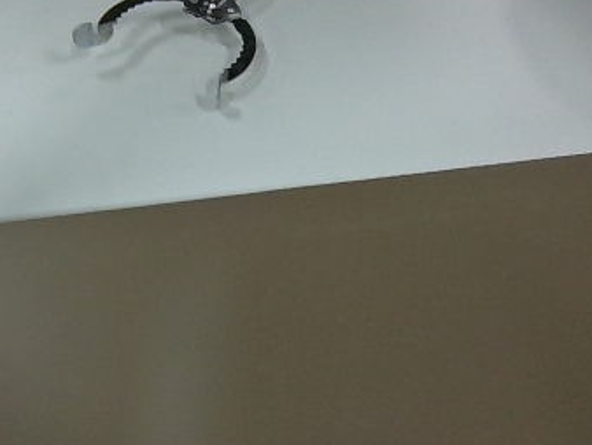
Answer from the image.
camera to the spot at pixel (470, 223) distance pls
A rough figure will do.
426 mm.
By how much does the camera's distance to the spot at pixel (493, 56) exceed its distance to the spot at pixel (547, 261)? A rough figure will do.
234 mm.
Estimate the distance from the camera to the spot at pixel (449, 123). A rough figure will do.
579 mm.
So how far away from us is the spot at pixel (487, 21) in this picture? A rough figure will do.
678 mm.
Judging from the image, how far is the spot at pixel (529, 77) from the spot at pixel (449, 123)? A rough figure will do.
88 mm.
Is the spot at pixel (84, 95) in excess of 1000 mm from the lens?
No.
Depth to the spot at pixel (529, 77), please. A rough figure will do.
621 mm.
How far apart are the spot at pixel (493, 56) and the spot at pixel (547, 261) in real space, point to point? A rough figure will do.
278 mm.
